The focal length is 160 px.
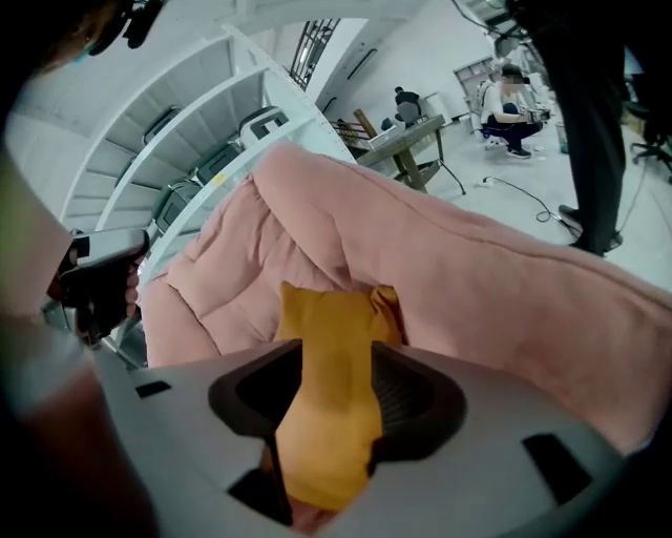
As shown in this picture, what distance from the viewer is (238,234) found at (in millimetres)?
330

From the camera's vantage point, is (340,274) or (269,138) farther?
(269,138)

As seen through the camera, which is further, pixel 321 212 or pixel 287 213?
pixel 287 213

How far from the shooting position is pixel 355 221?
20.2cm

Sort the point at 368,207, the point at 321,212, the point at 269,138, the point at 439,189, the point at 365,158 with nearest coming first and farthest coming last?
the point at 368,207
the point at 321,212
the point at 269,138
the point at 365,158
the point at 439,189

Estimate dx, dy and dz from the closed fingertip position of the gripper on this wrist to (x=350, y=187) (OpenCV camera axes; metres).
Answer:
(0.025, -0.160, 0.096)

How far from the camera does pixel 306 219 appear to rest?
0.883 ft

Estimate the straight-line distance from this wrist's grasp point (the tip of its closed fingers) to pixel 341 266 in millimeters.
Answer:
176

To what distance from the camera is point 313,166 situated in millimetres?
241

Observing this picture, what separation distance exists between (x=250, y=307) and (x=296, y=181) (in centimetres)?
29.4

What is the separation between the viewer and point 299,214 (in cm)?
27.6

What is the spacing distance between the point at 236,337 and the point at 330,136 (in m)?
0.943

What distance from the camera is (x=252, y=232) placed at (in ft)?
1.106

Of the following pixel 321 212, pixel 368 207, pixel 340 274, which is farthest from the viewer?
pixel 340 274

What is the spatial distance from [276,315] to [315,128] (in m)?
0.972

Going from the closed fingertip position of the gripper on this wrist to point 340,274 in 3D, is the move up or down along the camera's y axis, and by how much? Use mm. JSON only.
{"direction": "up", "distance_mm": 36}

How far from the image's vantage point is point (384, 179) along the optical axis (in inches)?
7.06

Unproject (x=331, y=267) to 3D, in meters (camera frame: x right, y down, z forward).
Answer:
(-0.010, 0.004, 0.284)

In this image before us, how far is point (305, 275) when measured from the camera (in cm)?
31.9

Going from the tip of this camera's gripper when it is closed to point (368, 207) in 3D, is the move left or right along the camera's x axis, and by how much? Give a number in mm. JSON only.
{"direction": "right", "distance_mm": 46}

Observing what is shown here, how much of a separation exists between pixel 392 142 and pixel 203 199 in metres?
0.932

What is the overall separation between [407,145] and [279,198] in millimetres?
714

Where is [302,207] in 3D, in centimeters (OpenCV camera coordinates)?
(-5.9, -10.2, 26.4)

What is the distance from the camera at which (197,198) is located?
1.743 feet

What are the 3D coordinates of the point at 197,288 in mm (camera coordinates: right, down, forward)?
(-348, 58, 318)

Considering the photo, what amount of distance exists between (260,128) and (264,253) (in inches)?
32.37

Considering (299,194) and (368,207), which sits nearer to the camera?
(368,207)
